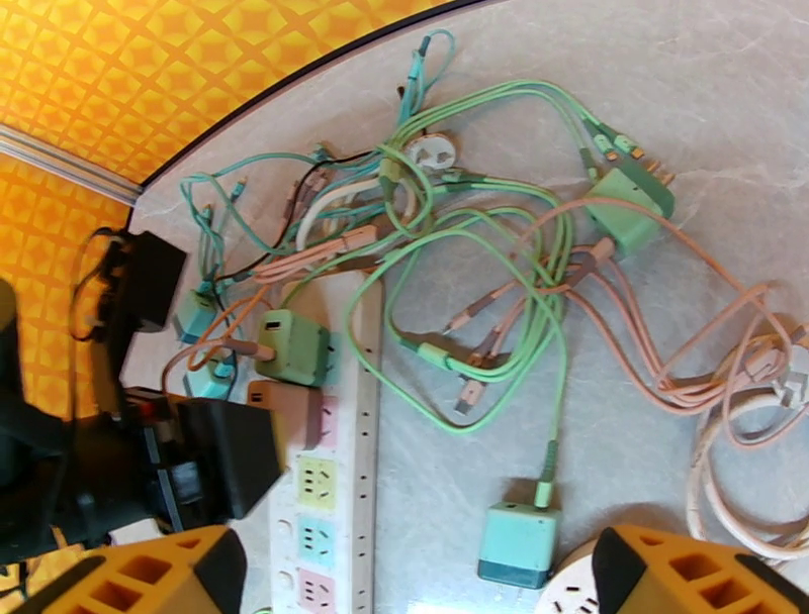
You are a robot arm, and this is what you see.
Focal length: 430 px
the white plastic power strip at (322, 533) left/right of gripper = left
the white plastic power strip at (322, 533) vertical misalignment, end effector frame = 15.6 centimetres down
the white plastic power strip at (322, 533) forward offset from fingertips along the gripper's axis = 10.9 centimetres
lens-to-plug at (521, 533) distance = 20.4 centimetres
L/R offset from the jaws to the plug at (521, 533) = 5.3 centimetres right
